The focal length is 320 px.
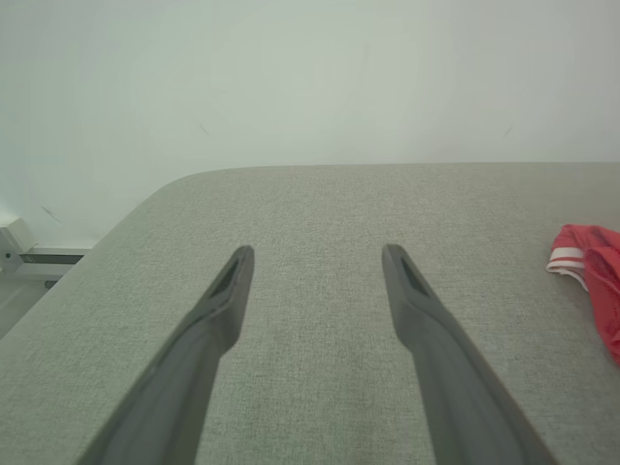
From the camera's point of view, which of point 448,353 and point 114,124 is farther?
point 114,124

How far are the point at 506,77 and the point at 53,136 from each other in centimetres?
92.2

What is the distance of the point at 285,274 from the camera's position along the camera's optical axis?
0.267m

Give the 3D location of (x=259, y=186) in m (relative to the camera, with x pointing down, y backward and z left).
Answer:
(-0.060, -0.423, 0.065)

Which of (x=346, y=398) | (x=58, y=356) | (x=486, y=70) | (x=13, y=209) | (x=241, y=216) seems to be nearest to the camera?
(x=346, y=398)

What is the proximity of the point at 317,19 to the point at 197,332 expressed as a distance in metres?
0.596

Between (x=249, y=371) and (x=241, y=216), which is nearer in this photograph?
(x=249, y=371)

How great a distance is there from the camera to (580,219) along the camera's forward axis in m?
0.292

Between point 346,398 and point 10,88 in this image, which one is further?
point 10,88

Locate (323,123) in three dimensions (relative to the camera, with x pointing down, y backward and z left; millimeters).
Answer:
(-212, -623, -27)

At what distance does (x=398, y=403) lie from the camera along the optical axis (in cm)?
17.9

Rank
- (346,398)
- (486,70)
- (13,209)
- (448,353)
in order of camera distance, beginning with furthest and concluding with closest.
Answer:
(13,209) > (486,70) > (346,398) > (448,353)

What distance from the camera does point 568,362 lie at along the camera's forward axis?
0.183 meters

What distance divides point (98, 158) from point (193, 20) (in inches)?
14.78

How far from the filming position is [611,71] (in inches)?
20.41

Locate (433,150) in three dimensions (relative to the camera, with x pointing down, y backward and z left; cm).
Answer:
(-16.3, -62.9, -24.7)

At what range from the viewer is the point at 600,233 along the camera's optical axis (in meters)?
0.222

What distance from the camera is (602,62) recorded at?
514 mm

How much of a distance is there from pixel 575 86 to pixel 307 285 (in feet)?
2.056

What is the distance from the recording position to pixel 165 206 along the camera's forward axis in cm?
42.4

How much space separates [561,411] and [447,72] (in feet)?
1.817

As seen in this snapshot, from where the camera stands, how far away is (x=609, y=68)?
1.696 ft

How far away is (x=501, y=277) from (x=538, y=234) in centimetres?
7.6
